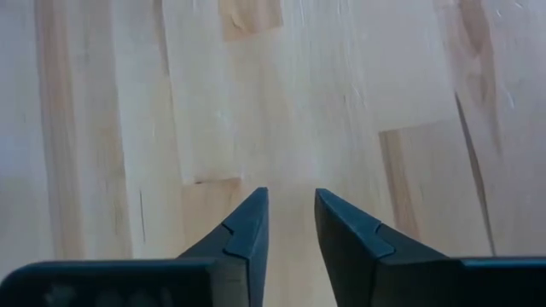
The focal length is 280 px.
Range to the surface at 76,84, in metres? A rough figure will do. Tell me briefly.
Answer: The surface at 76,84 has a depth from the camera of 0.23 m.
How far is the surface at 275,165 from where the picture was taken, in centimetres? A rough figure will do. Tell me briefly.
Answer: The range from the camera to the surface at 275,165 is 18 cm.
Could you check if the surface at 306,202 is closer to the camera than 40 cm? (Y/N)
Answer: Y
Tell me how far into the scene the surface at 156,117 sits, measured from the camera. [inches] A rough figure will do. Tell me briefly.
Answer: Seen from the camera, the surface at 156,117 lies at a depth of 8 in.
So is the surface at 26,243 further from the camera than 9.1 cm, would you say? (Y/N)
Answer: Y
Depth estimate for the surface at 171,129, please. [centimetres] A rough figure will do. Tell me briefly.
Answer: The surface at 171,129 appears at a camera distance of 20 cm.
